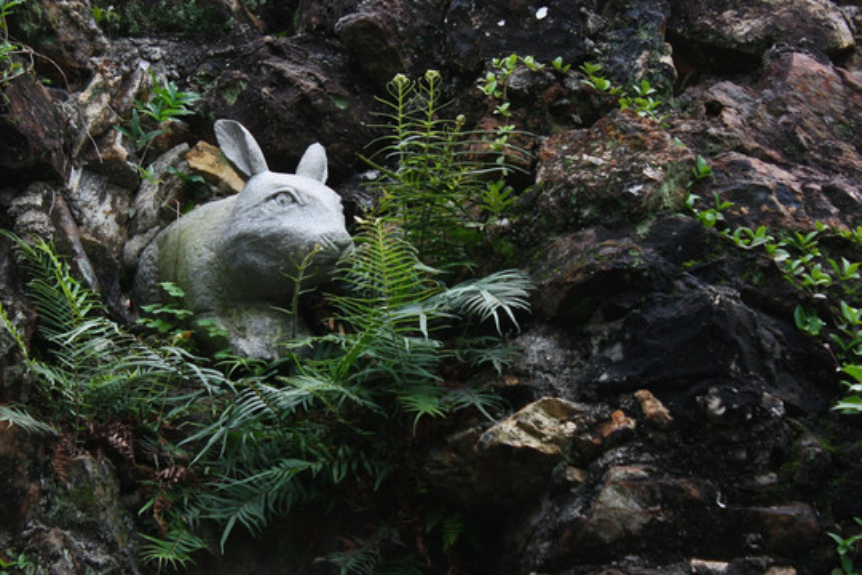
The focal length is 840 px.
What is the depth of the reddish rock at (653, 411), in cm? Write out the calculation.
Edge pixels: (635, 391), (667, 426)
True size: about 15.9 cm
Size in the image = sqrt((667 - 635)^2 + (426 - 391)^2) = 47 px
Distance from the camera = focal length * true size / size in the image = 840 * 15.9 / 47 = 284.2 cm
